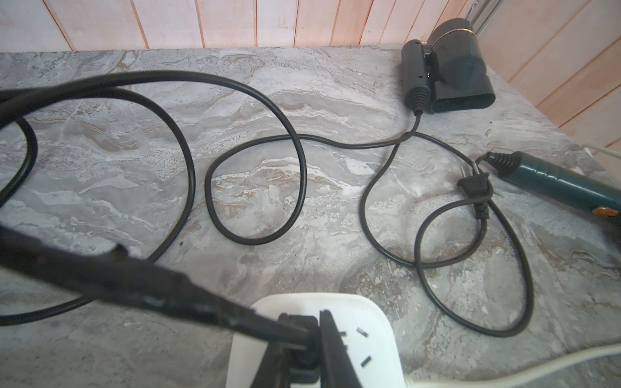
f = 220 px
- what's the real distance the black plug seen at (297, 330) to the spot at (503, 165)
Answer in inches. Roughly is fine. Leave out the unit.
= 12
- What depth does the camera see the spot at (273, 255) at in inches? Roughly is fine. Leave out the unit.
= 7
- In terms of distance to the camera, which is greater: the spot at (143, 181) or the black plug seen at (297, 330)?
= spot at (143, 181)
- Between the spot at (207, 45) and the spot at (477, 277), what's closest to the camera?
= spot at (477, 277)
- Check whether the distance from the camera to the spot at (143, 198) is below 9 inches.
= Yes
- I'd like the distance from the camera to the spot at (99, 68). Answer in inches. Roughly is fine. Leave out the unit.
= 9
